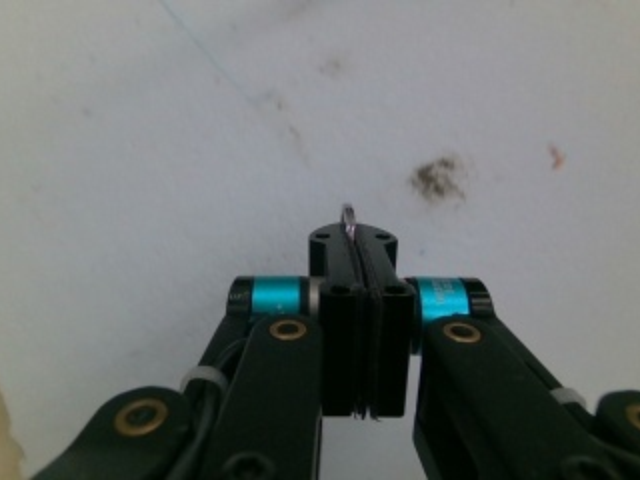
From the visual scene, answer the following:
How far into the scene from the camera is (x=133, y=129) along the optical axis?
0.592ft

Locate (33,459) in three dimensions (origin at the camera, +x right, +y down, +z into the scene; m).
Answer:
(-0.090, 0.069, 0.132)

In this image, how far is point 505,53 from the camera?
21.0 centimetres

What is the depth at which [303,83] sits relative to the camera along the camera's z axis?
195mm

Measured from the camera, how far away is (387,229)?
0.558 ft

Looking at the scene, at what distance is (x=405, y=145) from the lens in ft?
0.61

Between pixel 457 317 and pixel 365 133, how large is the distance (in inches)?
4.91

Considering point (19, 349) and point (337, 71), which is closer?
point (19, 349)

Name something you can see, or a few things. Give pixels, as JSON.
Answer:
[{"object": "thin metal ring", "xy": [347, 215]}]

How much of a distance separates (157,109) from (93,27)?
0.198ft

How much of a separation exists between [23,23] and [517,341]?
246 mm

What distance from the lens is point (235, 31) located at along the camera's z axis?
20.5 centimetres

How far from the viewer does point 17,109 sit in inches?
7.11

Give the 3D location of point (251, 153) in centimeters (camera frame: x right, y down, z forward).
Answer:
(-2.9, -3.6, 18.0)

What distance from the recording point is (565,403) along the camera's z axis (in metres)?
0.06

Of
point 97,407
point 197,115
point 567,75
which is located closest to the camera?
point 97,407

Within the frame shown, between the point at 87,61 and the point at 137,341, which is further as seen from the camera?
the point at 87,61

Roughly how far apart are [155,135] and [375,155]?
3.67 inches
